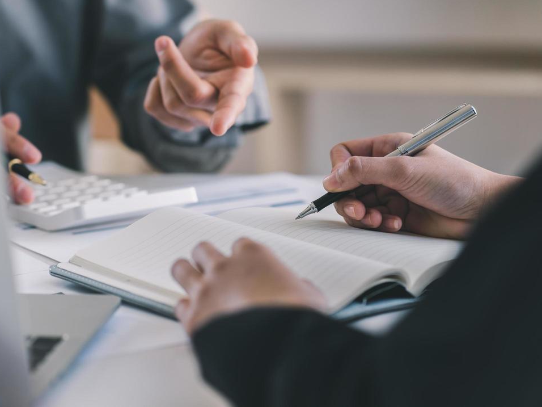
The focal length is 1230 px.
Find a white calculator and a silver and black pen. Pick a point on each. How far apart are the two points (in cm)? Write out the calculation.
White calculator: pixel (92, 199), depth ≈ 89.6 cm
Silver and black pen: pixel (407, 149), depth ≈ 81.6 cm
Difference in the image plane ≈ 22.1 cm
Depth difference = 89.6 − 81.6 = 8.0 cm
Total distance = √(difference in the image plane² + depth difference²) = √(22.1² + 8.0²) = 23.5 cm
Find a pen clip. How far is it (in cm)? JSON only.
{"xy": [442, 118], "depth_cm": 81.8}
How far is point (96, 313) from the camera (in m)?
0.70
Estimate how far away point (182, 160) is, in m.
1.19
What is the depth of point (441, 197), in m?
0.80
